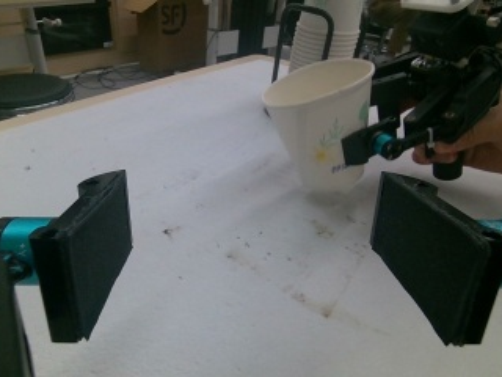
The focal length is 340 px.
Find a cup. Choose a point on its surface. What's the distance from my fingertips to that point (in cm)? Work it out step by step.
Where the fingertips would meet: at (250, 210), depth ~ 11.4 cm
Cup: at (319, 118), depth ~ 23.4 cm
Ahead = object depth - fingertip depth = 23.4 - 11.4 = 12.0 cm
Right of the fingertips ~ 5.8 cm
Down from the fingertips ~ -5.5 cm
Straight-line distance = sqrt(ahead**2 + right**2 + down**2) = sqrt(12.0**2 + 5.8**2 + (-5.5)**2) = 14.4 cm
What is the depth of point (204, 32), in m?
2.778
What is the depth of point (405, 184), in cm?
9.3
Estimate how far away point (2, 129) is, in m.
0.367
